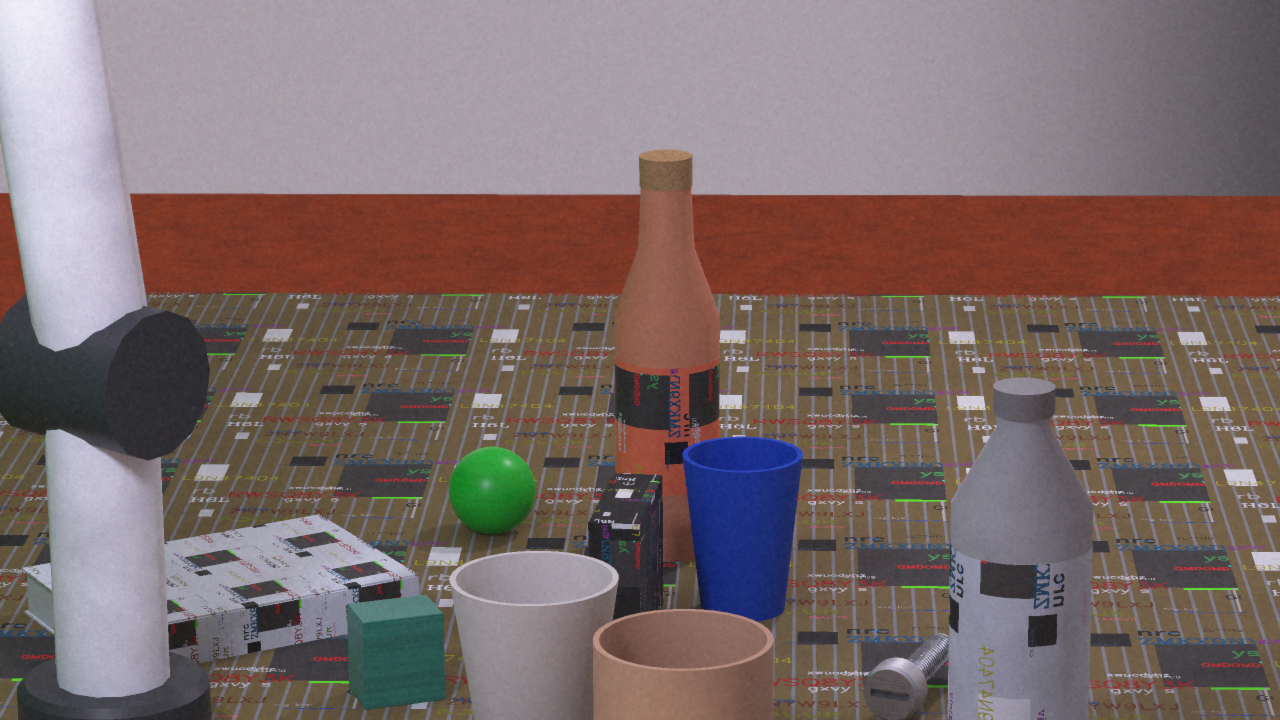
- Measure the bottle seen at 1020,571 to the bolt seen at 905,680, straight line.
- 0.14 metres
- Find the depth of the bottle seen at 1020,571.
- 1.89 metres
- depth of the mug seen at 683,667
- 1.94 metres
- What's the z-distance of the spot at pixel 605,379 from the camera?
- 2.62 metres
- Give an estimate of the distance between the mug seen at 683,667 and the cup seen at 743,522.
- 0.21 metres
